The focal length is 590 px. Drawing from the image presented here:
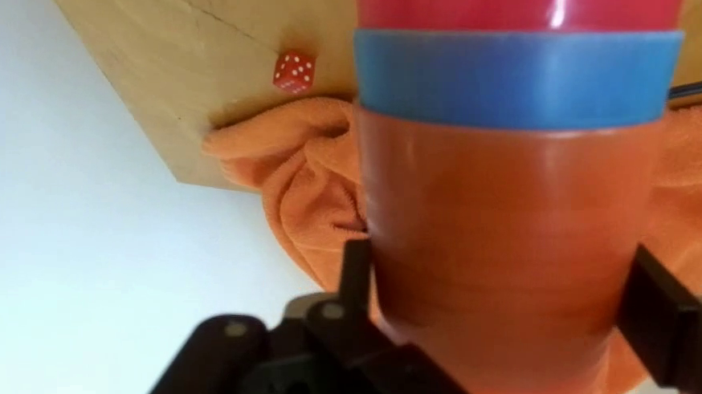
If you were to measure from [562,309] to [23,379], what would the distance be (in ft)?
1.968

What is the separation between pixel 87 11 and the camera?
293 mm

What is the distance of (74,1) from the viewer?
0.937ft

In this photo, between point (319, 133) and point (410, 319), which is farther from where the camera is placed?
point (319, 133)

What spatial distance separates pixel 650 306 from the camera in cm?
13.5

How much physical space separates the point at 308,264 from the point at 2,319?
328 mm

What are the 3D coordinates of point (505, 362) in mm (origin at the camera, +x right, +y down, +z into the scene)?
(36, 38, 133)

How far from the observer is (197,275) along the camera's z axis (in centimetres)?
60.1

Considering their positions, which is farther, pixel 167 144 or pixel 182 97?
pixel 167 144

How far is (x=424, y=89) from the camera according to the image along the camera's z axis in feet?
0.363

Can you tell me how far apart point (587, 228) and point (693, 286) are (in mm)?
301

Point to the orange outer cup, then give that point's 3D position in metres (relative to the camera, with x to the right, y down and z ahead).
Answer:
(507, 205), at (0.031, 0.002, 0.113)

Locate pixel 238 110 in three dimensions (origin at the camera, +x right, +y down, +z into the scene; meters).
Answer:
(-0.072, -0.056, 0.386)

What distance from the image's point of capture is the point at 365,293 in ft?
0.421

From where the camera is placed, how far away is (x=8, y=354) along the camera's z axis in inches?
22.58

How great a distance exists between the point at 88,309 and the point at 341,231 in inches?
13.08

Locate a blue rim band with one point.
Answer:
(518, 80)

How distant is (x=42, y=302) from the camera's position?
1.886 ft

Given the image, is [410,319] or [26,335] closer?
[410,319]
